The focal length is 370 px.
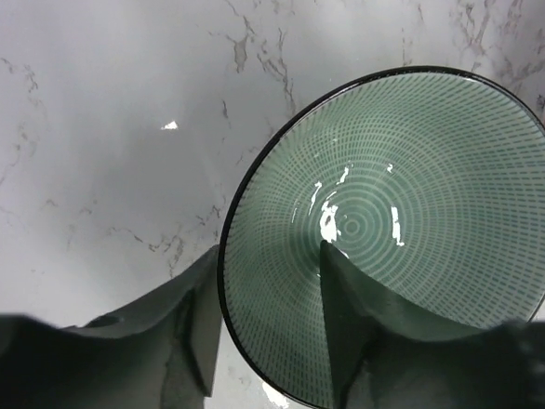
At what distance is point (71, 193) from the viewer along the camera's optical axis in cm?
14.3

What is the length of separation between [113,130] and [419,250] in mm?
132

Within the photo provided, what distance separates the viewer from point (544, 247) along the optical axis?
11.9cm

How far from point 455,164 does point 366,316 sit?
83mm

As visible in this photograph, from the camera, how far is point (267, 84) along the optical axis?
144 millimetres

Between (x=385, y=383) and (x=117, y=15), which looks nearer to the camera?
(x=385, y=383)

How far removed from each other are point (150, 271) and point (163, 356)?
0.093 m

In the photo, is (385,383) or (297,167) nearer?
(385,383)

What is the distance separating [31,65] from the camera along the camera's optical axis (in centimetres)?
12.9

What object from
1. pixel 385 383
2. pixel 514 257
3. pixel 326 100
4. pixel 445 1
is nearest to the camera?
pixel 385 383

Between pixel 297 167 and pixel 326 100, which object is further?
pixel 297 167

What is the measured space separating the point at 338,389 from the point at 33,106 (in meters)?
0.143

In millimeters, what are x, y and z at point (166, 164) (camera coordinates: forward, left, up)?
(146, 42, 16)

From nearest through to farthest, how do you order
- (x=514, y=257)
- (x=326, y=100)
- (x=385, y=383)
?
(x=385, y=383) → (x=326, y=100) → (x=514, y=257)

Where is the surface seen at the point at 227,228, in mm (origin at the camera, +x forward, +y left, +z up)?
(95, 12, -6)

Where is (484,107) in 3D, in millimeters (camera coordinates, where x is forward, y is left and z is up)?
(105, -62, 28)

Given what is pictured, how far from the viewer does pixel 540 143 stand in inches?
4.15

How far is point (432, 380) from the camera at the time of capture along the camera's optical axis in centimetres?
5.0

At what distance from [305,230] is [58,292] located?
107mm

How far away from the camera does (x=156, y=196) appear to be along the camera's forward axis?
0.488 ft

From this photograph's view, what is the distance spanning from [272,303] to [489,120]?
0.092 metres

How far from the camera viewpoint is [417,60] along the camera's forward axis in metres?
0.152

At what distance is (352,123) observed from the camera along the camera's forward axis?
0.406ft
